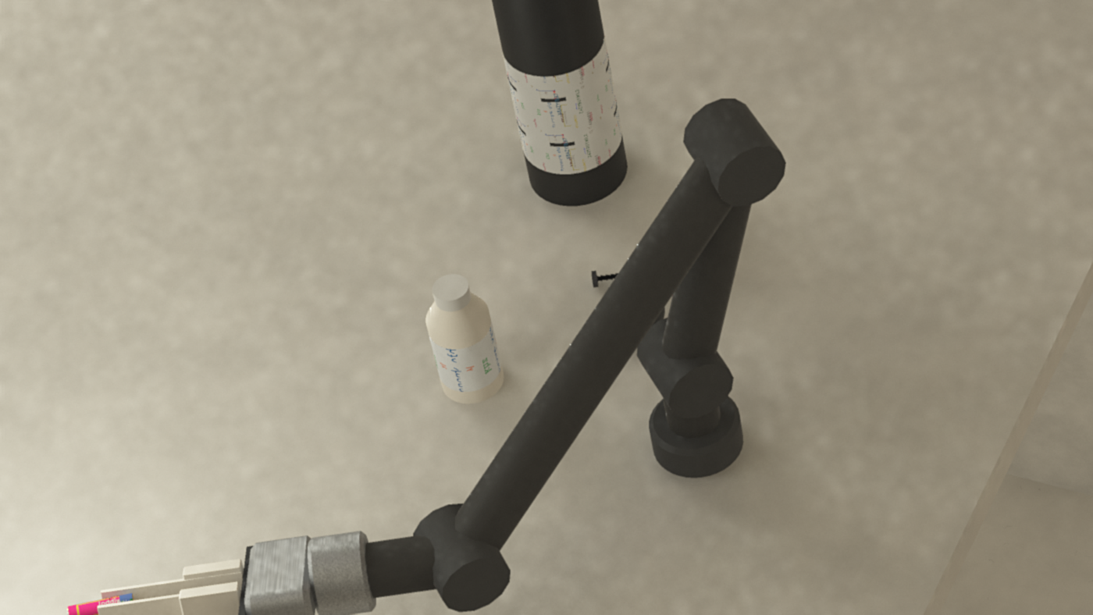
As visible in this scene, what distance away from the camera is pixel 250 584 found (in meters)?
2.45

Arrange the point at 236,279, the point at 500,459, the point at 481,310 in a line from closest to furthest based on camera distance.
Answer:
the point at 500,459, the point at 481,310, the point at 236,279

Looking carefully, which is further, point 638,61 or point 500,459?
point 638,61

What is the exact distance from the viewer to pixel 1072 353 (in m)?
3.45

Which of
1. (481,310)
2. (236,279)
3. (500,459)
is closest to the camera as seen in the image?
(500,459)

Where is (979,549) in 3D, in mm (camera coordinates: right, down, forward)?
(475, 266, 3583)

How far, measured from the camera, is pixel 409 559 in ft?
8.06

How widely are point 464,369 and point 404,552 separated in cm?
26.6

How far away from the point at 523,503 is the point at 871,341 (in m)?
0.39

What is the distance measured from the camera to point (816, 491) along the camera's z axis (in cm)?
259.6

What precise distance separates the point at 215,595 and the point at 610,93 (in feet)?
2.00

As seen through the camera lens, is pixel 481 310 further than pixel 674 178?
No

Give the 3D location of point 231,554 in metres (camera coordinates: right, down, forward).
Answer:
(-0.255, 0.200, 2.640)

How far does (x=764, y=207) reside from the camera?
282.3 centimetres

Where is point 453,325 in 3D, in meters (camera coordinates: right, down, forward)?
(-0.076, 0.015, 2.656)

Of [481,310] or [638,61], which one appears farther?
[638,61]

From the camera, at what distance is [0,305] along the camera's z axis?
2.88 metres

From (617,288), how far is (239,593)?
1.203 ft

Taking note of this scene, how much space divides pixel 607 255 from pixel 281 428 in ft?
1.05

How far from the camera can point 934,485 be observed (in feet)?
8.47

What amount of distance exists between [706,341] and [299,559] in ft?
1.17

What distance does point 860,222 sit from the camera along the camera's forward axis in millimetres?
2794

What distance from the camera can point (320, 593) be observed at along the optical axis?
2.45 m
